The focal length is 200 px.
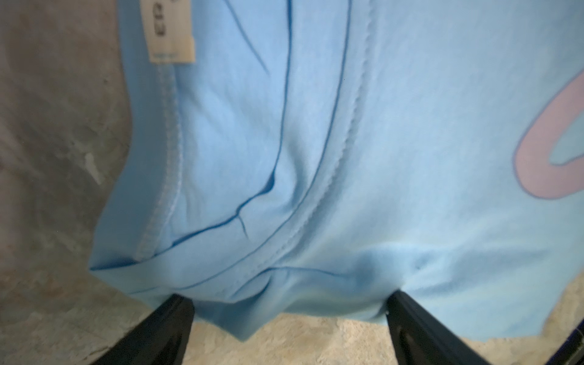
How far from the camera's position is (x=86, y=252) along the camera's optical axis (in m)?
0.09

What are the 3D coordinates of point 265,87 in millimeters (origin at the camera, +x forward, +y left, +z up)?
(61, 7, 27)

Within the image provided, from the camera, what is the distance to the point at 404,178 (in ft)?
0.23

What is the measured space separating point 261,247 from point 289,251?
0.01m

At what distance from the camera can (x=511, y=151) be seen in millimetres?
69

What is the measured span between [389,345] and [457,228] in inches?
3.55

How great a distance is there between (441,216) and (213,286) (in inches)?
3.83

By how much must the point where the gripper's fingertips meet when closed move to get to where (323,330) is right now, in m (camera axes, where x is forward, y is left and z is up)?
(0.022, -0.019, -0.029)

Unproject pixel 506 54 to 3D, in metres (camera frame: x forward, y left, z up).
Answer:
(0.060, -0.064, 0.036)

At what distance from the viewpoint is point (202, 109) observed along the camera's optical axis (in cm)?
6.4

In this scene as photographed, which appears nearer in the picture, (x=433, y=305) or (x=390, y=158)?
(x=390, y=158)

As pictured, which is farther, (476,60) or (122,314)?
(122,314)

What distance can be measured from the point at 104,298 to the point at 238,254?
0.236 ft

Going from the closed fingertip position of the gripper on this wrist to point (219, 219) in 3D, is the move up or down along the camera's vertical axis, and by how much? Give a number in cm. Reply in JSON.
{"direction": "up", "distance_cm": 3.7}

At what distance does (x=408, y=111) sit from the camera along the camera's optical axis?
6.3cm

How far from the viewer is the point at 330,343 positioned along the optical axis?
4.78 inches

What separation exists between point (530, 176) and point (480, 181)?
0.02 meters

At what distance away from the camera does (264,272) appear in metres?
0.09

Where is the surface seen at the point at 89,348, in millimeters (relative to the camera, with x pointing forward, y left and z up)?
(107, 105, -81)

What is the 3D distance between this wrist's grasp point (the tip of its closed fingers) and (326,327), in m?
0.04

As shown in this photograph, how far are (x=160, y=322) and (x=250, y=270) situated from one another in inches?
1.39

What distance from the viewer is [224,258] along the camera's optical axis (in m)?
0.09

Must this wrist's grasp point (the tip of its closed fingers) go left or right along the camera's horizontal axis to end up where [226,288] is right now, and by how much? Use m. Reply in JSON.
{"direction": "left", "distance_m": 0.028}

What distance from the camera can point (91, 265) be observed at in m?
0.08
